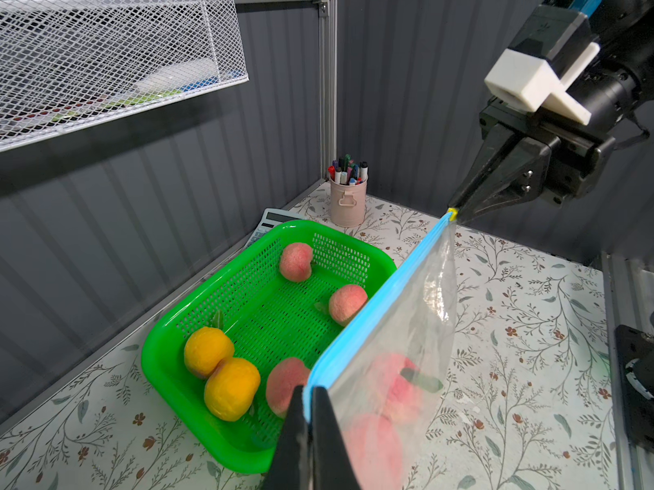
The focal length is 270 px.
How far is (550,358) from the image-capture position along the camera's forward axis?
18.55 inches

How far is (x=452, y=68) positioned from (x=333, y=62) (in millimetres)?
303

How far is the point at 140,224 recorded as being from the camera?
0.475 metres

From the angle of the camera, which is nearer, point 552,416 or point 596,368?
point 552,416

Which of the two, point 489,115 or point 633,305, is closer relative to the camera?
point 489,115

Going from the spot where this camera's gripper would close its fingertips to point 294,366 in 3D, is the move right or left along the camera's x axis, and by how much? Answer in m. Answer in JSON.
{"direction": "left", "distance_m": 0.041}

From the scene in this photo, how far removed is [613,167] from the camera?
570 millimetres

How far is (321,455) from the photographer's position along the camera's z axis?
0.065 meters

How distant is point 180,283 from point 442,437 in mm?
545

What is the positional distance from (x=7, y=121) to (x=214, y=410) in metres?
0.356

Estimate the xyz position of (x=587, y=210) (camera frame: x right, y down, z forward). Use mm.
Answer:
(565, -70, 626)

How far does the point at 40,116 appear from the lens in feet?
0.829

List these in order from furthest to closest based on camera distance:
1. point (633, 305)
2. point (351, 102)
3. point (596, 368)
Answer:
point (351, 102), point (633, 305), point (596, 368)

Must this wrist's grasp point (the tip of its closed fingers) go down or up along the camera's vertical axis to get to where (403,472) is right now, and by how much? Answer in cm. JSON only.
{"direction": "down", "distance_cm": 20.6}

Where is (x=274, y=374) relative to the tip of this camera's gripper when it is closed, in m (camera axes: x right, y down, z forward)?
(-0.069, 0.118, 0.283)

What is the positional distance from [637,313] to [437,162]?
1.550 ft

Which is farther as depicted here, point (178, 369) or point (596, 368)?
point (596, 368)

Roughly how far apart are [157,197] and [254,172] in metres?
0.244

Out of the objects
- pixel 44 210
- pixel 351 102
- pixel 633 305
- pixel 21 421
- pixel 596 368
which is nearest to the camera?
pixel 44 210

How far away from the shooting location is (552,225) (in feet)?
2.221

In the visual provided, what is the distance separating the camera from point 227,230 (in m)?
0.657

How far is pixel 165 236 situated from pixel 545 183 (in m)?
0.575

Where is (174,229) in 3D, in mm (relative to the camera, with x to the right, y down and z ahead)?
(-307, -29, 536)

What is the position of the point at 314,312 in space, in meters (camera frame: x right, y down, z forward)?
(-0.026, 0.122, 0.524)

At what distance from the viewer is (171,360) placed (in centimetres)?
39.2

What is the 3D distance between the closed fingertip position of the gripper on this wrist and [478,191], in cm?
21.9

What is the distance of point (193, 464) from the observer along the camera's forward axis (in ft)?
1.173
